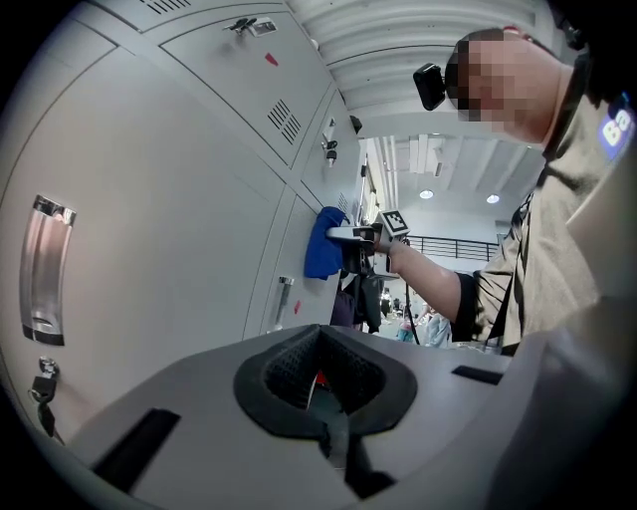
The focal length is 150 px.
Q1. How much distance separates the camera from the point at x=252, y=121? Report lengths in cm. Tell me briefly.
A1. The depth is 15.7 centimetres.

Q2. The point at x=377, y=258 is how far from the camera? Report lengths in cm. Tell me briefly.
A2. Approximately 30.6 centimetres.

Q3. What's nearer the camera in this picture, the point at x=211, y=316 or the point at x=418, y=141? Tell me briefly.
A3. The point at x=211, y=316 is closer.

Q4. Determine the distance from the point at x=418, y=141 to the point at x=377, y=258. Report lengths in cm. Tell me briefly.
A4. I get 494.6 centimetres.

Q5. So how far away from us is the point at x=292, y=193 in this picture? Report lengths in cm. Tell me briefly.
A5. Maybe 25.1 centimetres.

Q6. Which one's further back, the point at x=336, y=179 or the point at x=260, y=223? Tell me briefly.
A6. It would be the point at x=336, y=179.

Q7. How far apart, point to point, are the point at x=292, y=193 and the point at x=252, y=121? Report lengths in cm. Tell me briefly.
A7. ~13.0 centimetres

